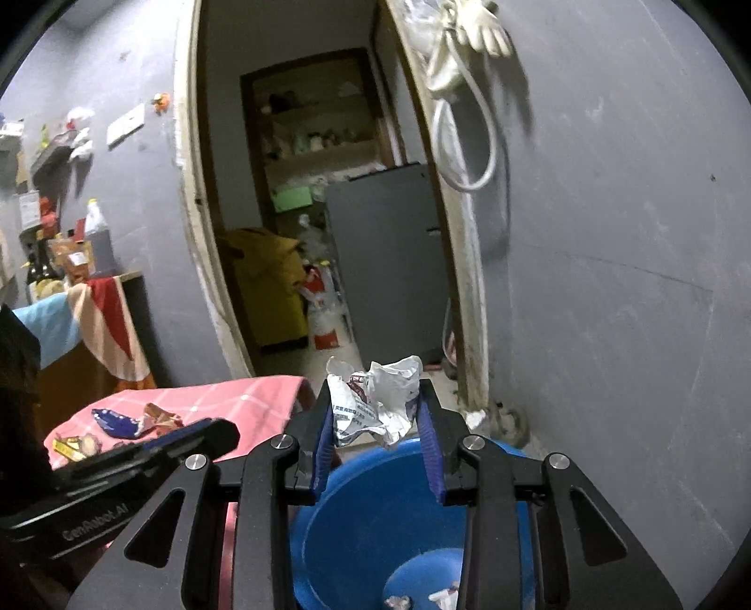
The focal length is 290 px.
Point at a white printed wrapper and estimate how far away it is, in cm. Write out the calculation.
Pixel: (376, 401)
Edge pixels: (332, 402), (417, 400)
Span in the image = sqrt((417 - 332)^2 + (402 - 400)^2) = 85 px
Actual span: about 3.1 cm
Distance from the camera = focal length * actual span / span in the image = 290 * 3.1 / 85 = 10.6 cm
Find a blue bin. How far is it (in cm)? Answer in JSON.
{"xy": [376, 537], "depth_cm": 32.4}
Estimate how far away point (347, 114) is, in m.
1.682
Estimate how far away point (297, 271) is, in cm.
165.1
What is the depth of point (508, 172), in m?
0.611
